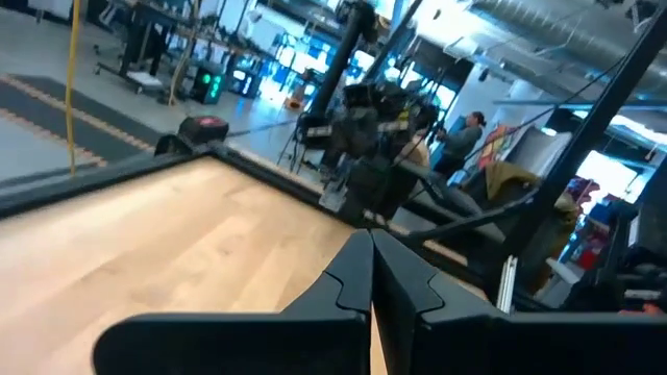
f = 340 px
### What's the depth of the point at <470, 76> in this frame in metres? Digits only.
5.00

### Q: distance between the point at <470, 76> and the point at <96, 36> in metres? Digits only.
5.38

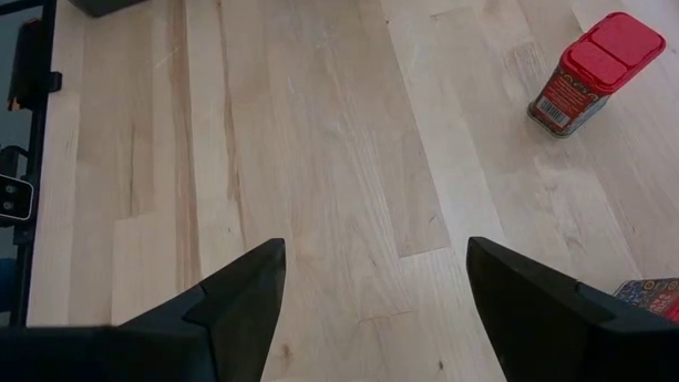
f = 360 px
### What's the depth of the point at <662, 189> in this frame in metres? Digits only.
0.30

### Q: distance between the point at <95, 206> and the point at <662, 189> in metres? Digits only.
0.55

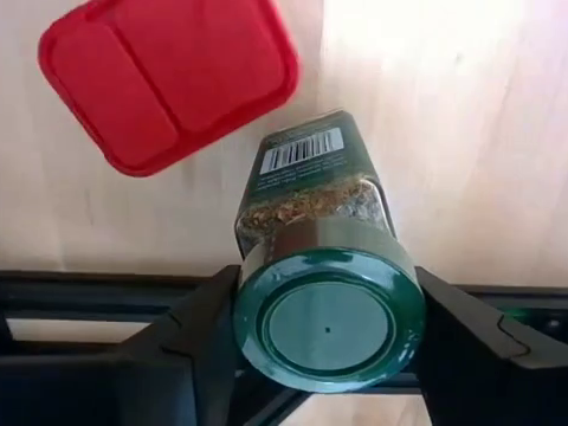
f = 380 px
### What's the depth of the point at <415, 76> in this frame in metres? Digits only.
0.18

### Q: distance between the point at <90, 185> and the point at <415, 76> in metres? Digits only.
0.17

